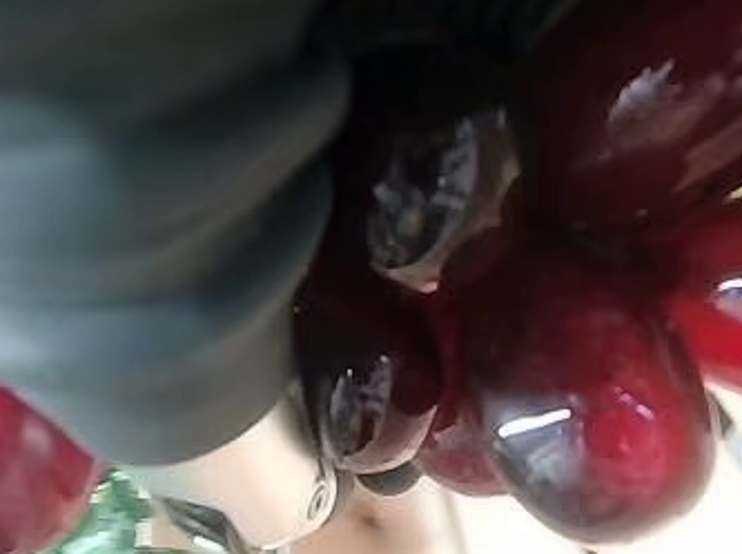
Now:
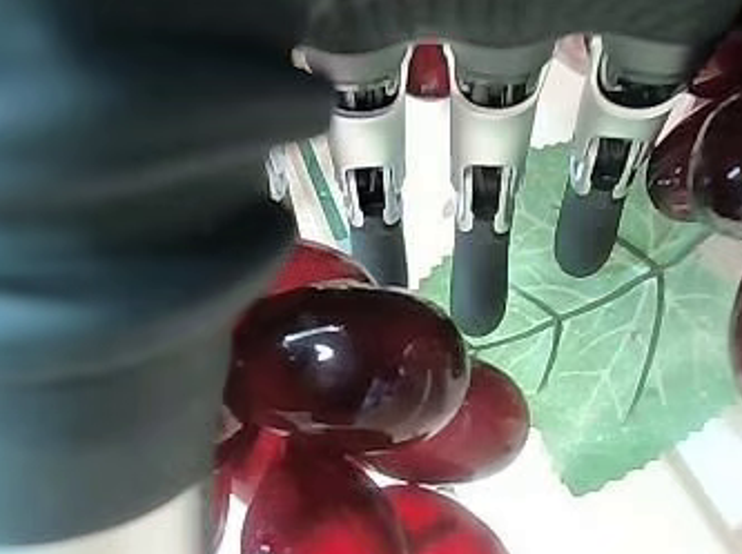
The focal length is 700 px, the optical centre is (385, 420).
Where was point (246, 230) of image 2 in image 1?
on the gripper
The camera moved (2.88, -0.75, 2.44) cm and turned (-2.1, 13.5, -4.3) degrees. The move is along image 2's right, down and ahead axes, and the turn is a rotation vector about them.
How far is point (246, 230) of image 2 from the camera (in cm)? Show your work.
Match in image 1: it moves with the camera, so can't triangulate
Depth by eye ≈ 8.2 cm
